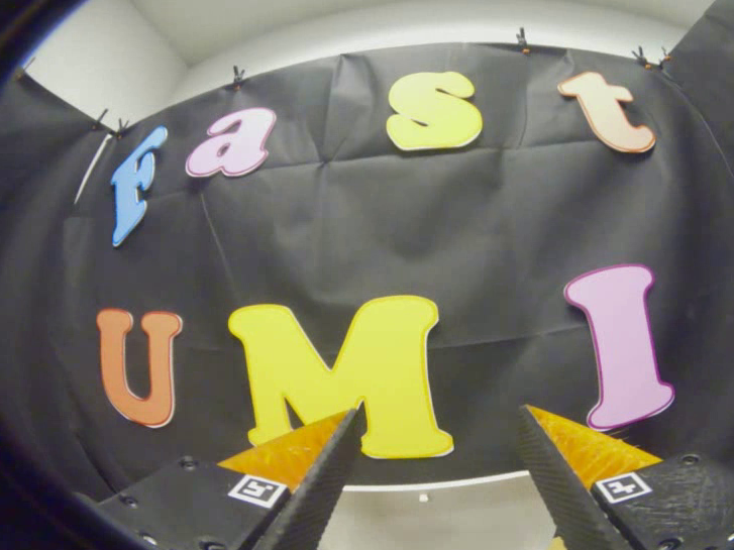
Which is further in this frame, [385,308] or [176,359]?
[176,359]

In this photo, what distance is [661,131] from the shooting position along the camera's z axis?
39.0 cm

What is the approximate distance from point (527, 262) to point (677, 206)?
13.39 inches

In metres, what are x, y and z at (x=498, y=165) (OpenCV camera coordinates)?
(0.220, -0.219, 0.498)

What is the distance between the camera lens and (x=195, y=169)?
2.013 feet

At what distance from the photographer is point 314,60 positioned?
0.653 meters

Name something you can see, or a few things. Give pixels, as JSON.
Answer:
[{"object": "raised lid", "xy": [435, 526]}]

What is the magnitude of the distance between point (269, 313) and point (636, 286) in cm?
57.4

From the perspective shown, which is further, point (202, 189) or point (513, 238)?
point (202, 189)

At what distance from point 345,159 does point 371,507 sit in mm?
682

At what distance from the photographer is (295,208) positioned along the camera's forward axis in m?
0.542

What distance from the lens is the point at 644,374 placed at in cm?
32.2

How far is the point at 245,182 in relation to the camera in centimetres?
57.7

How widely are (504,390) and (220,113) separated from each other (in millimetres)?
902

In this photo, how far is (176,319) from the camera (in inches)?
21.10

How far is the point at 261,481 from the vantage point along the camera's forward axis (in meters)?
0.077

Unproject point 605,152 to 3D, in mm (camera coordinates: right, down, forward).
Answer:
(424, -261, 435)

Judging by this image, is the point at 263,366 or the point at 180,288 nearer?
the point at 263,366
